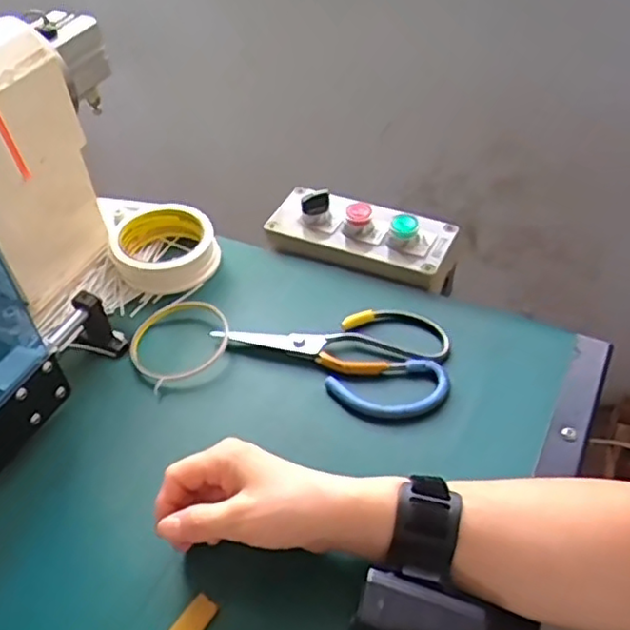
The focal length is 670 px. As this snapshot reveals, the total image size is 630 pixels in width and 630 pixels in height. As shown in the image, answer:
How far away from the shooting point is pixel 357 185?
1.560 m

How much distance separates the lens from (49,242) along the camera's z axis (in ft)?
1.959

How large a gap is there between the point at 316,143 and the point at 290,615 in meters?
1.265

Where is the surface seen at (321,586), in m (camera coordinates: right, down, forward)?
(0.004, 0.171, 0.421)

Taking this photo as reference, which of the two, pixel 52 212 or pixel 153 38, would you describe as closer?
pixel 52 212

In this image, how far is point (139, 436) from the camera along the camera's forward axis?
50.8cm

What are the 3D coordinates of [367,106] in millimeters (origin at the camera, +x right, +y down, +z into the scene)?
(100, -395, 1261)

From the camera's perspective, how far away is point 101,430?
512 mm

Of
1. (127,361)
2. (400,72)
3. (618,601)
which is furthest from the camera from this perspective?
(400,72)

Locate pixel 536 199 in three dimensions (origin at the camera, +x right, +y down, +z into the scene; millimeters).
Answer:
(363, -190, 1094)

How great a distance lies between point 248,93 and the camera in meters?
1.601

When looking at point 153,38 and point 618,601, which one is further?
point 153,38

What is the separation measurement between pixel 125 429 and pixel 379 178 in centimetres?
106.9

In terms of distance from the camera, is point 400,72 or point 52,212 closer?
point 52,212

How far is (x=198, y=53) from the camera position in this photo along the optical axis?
1.697 m

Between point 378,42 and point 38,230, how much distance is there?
66.5 cm

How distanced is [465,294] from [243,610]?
1241 millimetres

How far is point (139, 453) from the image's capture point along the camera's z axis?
49.9cm

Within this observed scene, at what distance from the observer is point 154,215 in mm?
656

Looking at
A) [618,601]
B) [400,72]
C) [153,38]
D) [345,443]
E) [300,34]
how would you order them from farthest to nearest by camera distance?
[153,38]
[300,34]
[400,72]
[345,443]
[618,601]

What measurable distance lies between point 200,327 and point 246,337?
4.5 cm

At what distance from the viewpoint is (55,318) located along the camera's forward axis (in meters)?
0.598

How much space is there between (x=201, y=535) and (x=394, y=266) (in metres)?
0.323
